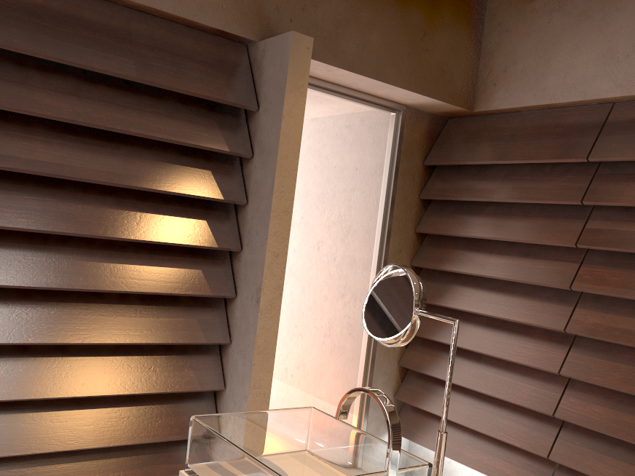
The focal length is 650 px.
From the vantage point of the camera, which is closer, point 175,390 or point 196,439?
point 196,439

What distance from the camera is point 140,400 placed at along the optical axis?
2465 millimetres

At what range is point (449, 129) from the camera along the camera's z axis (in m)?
3.65

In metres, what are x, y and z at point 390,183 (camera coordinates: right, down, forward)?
(0.40, -0.30, 3.53)

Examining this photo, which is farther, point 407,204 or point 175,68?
point 407,204

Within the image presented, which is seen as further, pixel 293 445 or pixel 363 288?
pixel 363 288

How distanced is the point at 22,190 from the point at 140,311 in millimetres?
606

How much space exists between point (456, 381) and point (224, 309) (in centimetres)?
134

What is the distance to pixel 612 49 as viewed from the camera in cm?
289

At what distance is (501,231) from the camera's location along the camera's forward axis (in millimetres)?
3186

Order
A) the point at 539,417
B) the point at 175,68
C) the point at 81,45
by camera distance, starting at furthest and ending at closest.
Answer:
1. the point at 539,417
2. the point at 175,68
3. the point at 81,45

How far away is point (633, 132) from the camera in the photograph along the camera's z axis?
276 centimetres

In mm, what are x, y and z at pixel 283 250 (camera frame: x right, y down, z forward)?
(-132, 47, 2510)

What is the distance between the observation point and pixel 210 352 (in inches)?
104

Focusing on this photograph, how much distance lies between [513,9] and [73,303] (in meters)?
2.56

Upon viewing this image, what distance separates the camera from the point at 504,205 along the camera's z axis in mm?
3281

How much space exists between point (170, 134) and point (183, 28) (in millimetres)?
462

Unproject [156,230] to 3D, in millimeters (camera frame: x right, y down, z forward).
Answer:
(-600, -28, 2395)

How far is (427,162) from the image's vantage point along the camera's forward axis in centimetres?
360

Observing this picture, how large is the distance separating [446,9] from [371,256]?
132 cm

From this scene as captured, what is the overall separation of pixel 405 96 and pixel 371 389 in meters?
2.36

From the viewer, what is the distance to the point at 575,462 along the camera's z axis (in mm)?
2753

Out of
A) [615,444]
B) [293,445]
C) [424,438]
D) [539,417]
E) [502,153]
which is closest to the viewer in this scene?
[293,445]
